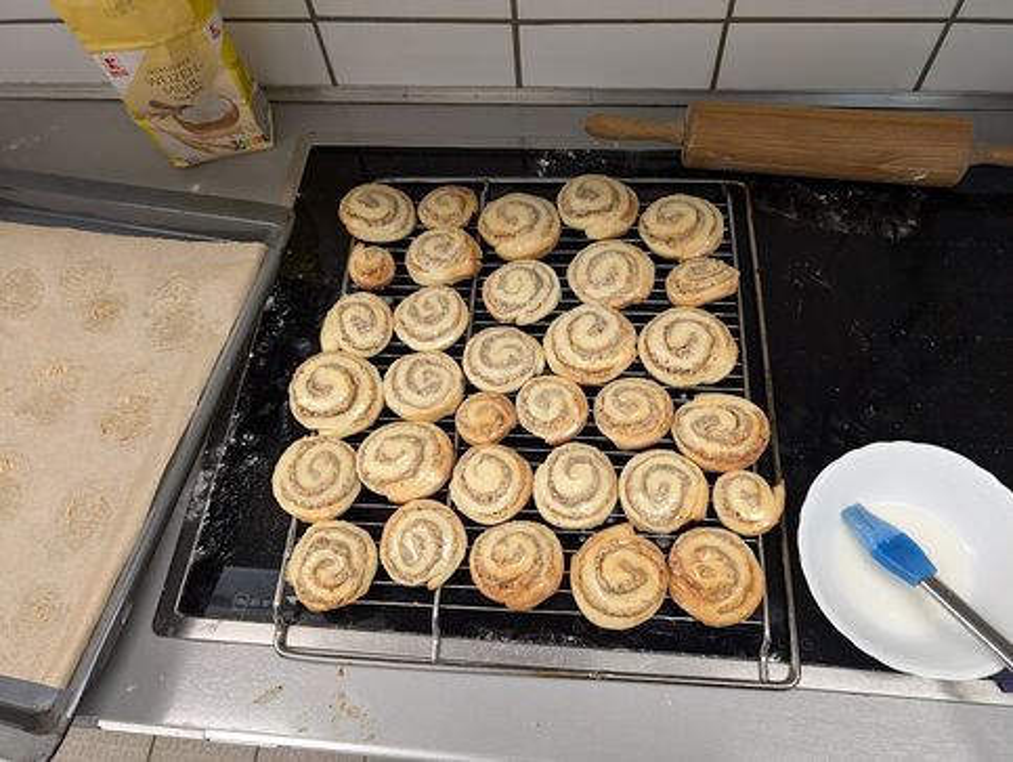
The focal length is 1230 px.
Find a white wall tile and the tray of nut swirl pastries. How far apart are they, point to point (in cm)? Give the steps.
White wall tile: at (825, 55), depth ~ 108.8 cm
Tray of nut swirl pastries: at (540, 439), depth ~ 102.3 cm
Offset across the image ~ 42.2 cm
Depth offset = 108.8 - 102.3 = 6.5 cm
Total distance = sqrt(offset across the image**2 + depth offset**2) = sqrt(42.2**2 + 6.5**2) = 42.7 cm
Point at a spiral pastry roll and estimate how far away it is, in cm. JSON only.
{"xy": [619, 578], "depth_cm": 92.8}
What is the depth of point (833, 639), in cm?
91.3
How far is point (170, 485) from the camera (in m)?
0.993
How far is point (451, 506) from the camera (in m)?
0.994
